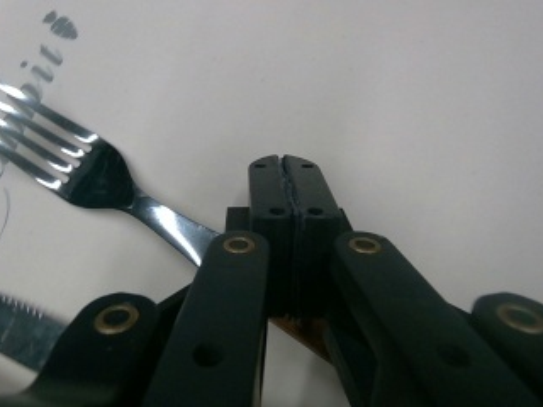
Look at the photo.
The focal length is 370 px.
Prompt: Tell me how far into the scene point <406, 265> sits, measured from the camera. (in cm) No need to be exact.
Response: Looks like 7 cm.

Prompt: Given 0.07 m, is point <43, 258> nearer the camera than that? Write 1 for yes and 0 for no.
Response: 0

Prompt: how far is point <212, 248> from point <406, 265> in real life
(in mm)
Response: Looks like 38 mm.

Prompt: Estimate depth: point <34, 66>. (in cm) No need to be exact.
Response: Close to 14 cm.

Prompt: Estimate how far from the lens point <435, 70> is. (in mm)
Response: Point <435, 70> sits about 120 mm away.

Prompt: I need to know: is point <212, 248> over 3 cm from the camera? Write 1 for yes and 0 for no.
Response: 1

